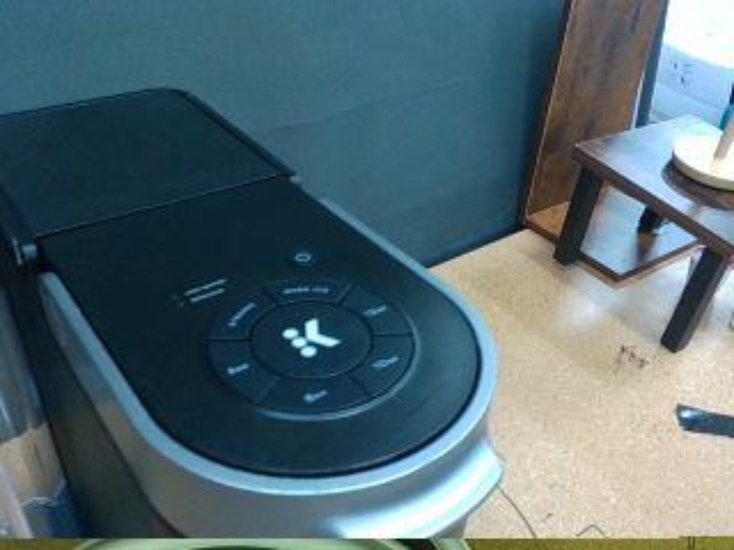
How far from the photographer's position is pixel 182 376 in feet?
0.687

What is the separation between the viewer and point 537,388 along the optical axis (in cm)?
65.6

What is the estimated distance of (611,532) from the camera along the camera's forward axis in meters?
0.533

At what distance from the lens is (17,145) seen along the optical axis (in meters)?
0.327

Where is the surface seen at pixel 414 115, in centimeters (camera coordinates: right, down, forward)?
(3.7, -16.6, 73.3)

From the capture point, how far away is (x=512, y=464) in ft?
1.905

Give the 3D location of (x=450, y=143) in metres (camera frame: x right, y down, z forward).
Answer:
(0.081, -0.147, 0.785)

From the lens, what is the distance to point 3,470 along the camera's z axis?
27.2 centimetres

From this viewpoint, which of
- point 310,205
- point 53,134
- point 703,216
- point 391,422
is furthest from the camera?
point 703,216

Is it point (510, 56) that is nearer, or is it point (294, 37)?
point (294, 37)

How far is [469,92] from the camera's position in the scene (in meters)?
0.772

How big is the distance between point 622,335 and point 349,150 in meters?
0.339

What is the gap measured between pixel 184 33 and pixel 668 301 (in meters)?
0.570

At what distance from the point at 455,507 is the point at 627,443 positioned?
0.465 meters

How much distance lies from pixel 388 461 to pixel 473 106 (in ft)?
2.135

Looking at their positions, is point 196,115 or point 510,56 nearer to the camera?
point 196,115

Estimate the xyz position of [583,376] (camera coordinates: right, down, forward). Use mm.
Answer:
(196, 98, 673)

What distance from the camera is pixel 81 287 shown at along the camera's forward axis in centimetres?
24.3

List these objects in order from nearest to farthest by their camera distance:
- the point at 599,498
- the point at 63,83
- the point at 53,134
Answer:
the point at 53,134 → the point at 63,83 → the point at 599,498

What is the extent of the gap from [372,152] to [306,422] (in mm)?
546

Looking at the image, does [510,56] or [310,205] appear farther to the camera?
[510,56]

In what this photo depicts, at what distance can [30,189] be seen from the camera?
296mm

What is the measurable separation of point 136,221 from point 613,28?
0.715 m
